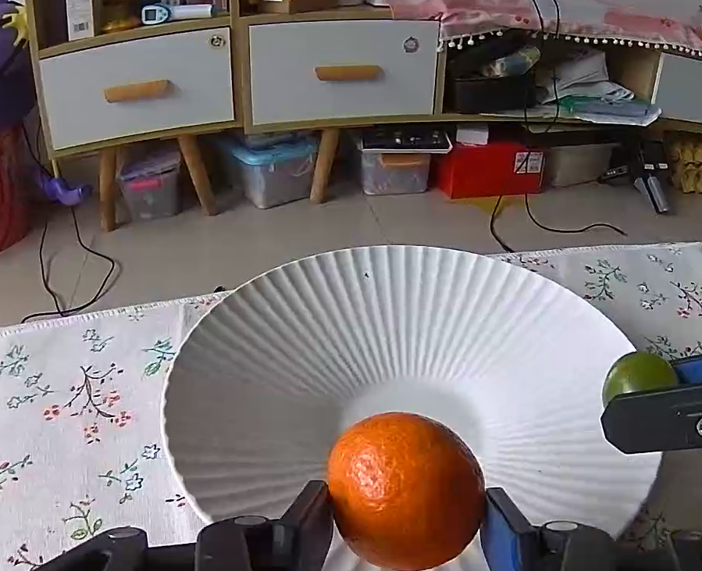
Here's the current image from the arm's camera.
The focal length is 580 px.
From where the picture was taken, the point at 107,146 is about 99 centimetres away.
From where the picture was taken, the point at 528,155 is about 119 centimetres away.
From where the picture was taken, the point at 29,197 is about 113 centimetres away.
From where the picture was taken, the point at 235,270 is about 99 centimetres away.
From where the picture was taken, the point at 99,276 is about 98 centimetres away.
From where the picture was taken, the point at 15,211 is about 108 centimetres away.
